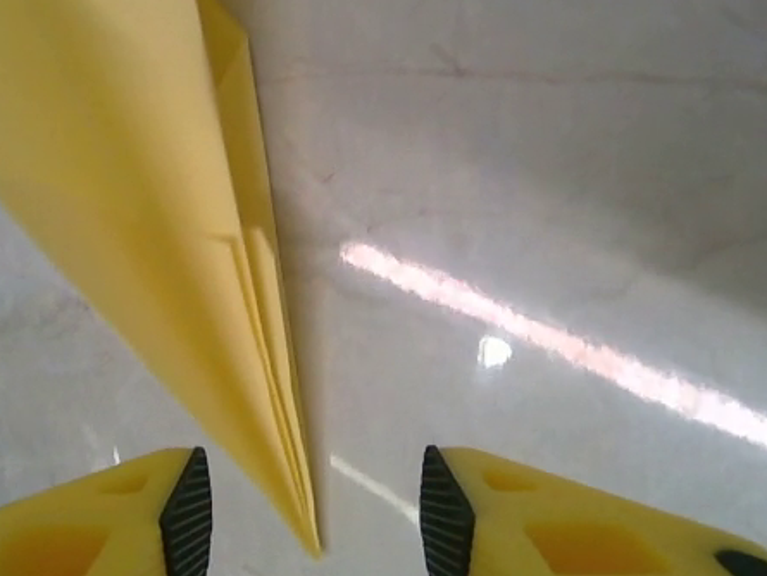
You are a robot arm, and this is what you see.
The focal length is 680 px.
Along the direction of approach, how far does the yellow paper at [107, 81] lie ahead of the tips in cm? Round it. Say it as you would aloud.
Nine centimetres.
Give the horizontal offset in the image from the fingertips to the yellow paper at [107, 81]. I need it in cm. Round it. Say it as you would aloud.
Left: five centimetres.
